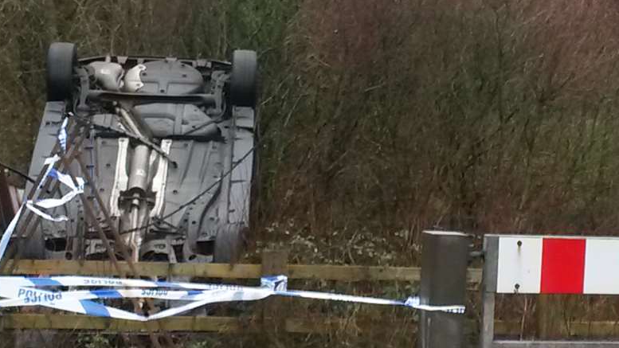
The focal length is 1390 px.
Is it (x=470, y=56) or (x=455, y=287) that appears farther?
(x=470, y=56)

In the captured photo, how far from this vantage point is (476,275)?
864 centimetres

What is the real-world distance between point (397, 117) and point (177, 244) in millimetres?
3787

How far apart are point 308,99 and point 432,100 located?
139 cm

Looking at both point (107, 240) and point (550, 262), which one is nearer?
point (550, 262)

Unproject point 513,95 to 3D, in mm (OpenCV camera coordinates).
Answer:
(1972, -764, 13362)

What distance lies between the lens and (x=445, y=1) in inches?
542

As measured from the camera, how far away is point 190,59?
44.0 ft

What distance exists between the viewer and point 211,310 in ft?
29.6

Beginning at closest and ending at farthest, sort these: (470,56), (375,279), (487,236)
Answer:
(487,236) → (375,279) → (470,56)

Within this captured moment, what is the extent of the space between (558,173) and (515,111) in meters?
0.75

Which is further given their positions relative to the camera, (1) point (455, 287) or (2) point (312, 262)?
(2) point (312, 262)

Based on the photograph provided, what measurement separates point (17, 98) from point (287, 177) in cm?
308

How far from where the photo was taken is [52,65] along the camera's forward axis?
39.5ft

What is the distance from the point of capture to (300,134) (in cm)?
1405

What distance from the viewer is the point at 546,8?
13928 millimetres

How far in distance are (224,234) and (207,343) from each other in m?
2.32

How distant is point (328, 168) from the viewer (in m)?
13.8

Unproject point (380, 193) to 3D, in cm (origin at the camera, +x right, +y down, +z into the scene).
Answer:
(68, 18, 1330)

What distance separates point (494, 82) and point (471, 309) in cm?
495

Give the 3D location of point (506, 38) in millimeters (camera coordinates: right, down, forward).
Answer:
(1920, -1322, 13493)

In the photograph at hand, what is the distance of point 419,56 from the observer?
1372 centimetres

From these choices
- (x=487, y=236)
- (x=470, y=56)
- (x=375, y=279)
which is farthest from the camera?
(x=470, y=56)
